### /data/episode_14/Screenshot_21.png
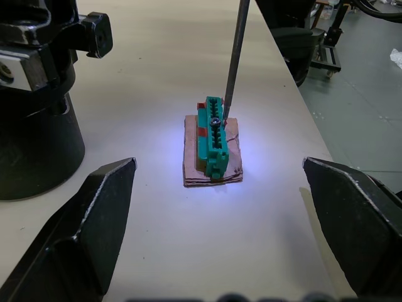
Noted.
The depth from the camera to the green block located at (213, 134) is 4.4 inches.
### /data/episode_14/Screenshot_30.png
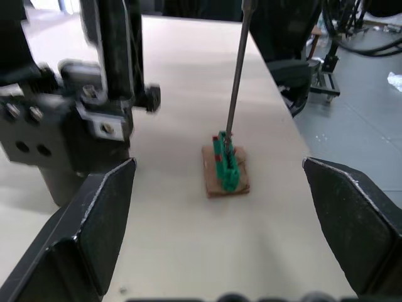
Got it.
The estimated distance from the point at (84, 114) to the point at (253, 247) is 3.9 inches.
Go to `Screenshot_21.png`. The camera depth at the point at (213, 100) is 4.9 inches.
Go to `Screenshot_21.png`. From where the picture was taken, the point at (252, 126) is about 5.6 inches away.
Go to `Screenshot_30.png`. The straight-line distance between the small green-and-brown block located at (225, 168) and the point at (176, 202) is 1.4 inches.
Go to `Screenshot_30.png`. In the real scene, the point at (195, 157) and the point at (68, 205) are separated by 4.6 inches, point to point.
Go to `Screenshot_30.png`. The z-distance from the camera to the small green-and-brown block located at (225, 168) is 5.7 inches.
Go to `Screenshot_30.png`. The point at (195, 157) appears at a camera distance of 7.0 inches.
